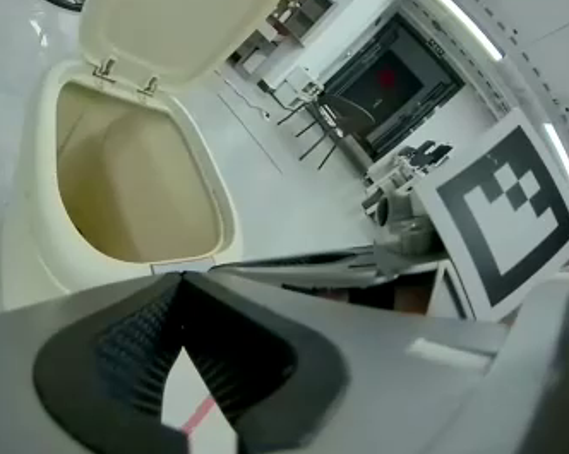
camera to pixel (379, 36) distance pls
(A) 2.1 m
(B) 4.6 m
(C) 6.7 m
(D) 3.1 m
B
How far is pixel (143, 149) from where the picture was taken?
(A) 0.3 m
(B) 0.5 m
A
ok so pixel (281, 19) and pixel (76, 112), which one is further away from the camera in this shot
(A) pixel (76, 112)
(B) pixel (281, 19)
B
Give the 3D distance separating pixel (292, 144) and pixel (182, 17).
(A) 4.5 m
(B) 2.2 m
B
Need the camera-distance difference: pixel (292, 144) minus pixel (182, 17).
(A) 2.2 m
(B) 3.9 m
A
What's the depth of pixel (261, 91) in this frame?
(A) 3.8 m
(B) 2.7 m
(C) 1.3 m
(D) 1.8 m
B
